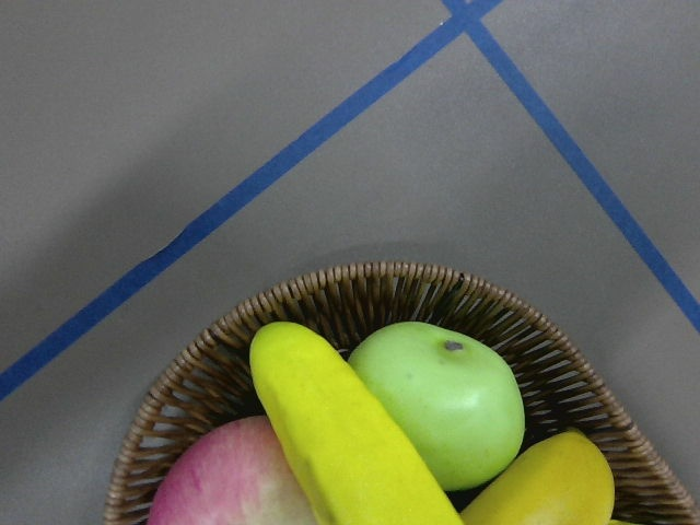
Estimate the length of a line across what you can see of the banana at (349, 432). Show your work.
Actual size ≈ 3.5 cm
Edge pixels: (293, 470), (384, 410)
Size in the image = √((384 − 293)² + (470 − 410)²) = 109 px
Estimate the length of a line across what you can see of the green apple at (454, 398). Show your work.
Actual size ≈ 7.0 cm
Edge pixels: (397, 322), (505, 466)
Size in the image = √((505 − 397)² + (466 − 322)²) = 180 px
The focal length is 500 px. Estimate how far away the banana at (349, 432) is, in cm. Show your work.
Depth = focal length × actual size / size in the image = 500 × 3.5 / 109 = 16.1 cm
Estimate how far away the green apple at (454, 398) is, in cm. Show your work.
Depth = focal length × actual size / size in the image = 500 × 7.0 / 180 = 19.4 cm
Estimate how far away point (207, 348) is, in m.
0.21
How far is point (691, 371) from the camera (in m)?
0.28
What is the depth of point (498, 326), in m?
0.23
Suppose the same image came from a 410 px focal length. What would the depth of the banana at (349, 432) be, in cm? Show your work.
Depth = focal length × actual size / size in the image = 410 × 3.5 / 109 = 13.2 cm
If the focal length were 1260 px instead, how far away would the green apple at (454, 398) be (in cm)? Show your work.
Depth = focal length × actual size / size in the image = 1260 × 7.0 / 180 = 49.0 cm
